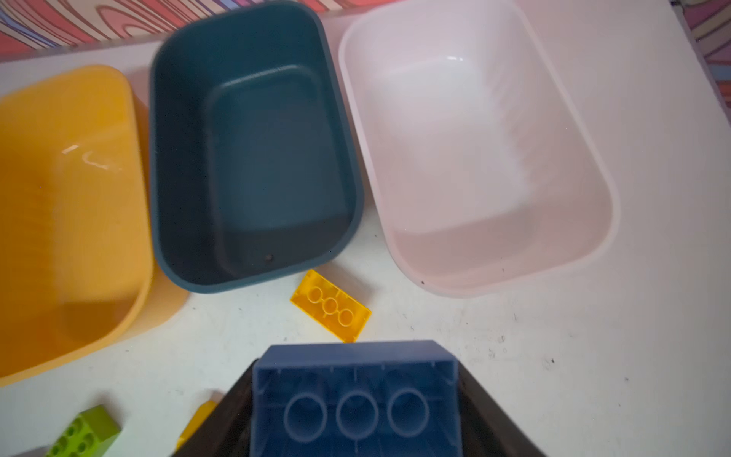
which nearer point (x=468, y=291) or point (x=402, y=213) - point (x=468, y=291)
depth to point (x=549, y=347) - 21.5cm
point (x=283, y=77) distance to camera - 29.7cm
depth at point (x=209, y=197) - 26.3cm
point (x=190, y=307) camera depth - 24.6cm
distance between point (x=190, y=307) and point (x=402, y=213) - 22.1cm
